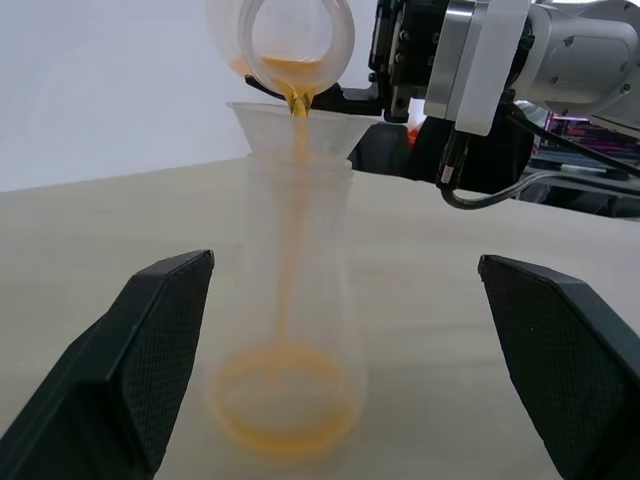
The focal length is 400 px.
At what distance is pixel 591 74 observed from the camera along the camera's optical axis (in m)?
0.196

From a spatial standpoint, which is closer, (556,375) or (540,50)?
(556,375)

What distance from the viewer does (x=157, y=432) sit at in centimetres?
6.8

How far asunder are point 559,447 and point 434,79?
0.138 m

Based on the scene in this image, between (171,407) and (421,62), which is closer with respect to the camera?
(171,407)

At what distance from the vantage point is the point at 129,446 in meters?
0.062

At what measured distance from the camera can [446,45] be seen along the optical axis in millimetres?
152

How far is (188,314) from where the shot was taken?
0.083 meters

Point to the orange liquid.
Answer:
(284, 400)

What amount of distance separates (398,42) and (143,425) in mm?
178

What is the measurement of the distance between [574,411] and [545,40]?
7.19 inches

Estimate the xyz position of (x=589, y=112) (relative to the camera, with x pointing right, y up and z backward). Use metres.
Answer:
(0.149, 0.071, -0.214)

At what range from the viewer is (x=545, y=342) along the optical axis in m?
0.073

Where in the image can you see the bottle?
(296, 299)

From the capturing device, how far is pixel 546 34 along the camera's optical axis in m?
0.183

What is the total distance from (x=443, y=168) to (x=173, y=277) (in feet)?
0.522

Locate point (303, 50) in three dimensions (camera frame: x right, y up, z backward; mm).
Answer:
(-8, 94, -193)

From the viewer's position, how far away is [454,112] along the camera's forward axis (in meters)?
0.160

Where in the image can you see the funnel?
[300,124]
